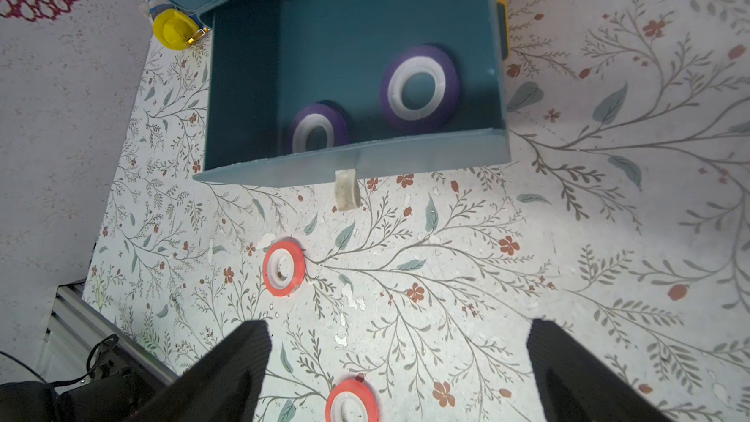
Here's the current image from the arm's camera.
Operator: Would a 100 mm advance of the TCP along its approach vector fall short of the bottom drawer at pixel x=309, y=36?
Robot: yes
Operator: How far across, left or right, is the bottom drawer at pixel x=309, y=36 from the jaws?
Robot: 76 mm to the left
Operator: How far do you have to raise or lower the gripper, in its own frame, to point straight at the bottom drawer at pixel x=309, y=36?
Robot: 80 mm up
